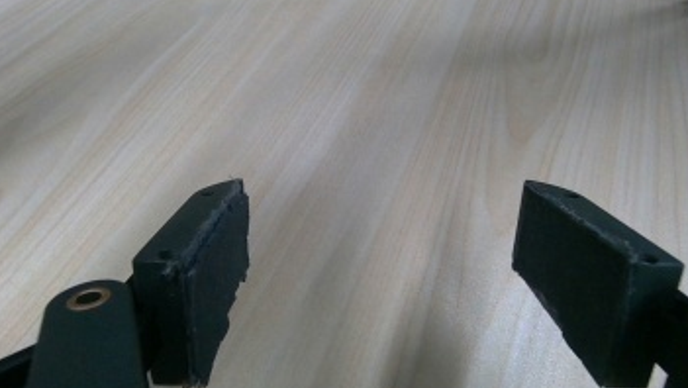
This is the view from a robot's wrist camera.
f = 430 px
**distance camera pixel (447, 269)
[cm] Roughly is fine.**
Roughly 14cm.

**Compute the depth difference, pixel (271, 8) minus pixel (430, 289). [cm] Roughly is fine.**
It's 8cm farther away.

**What depth would a depth sensor at the camera report for the pale wood-grain worktop at (322, 95)? [cm] Roughly is fine.**
18cm from the camera.

**What's the z-distance of pixel (451, 159) from the camera? [cm] Roughly is fine.**
Maybe 16cm.

